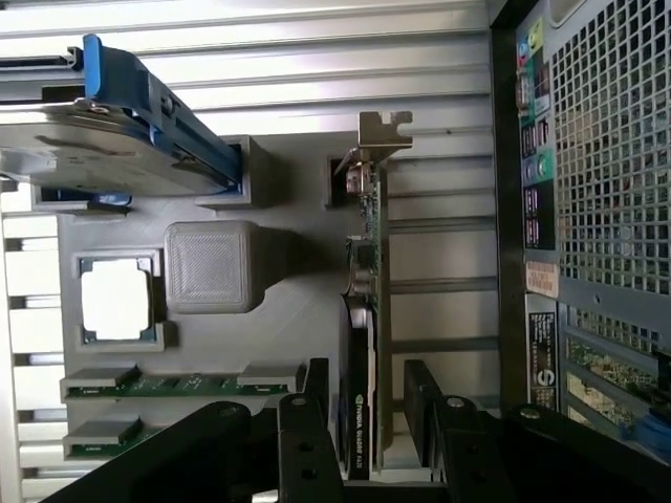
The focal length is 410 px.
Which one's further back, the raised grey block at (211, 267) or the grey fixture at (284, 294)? grey fixture
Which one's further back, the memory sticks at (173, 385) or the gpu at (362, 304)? memory sticks
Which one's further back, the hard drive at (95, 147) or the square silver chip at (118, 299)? square silver chip
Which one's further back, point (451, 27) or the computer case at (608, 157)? point (451, 27)
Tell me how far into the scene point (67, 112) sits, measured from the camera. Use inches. 4.7
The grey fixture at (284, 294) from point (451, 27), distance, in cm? 20.4
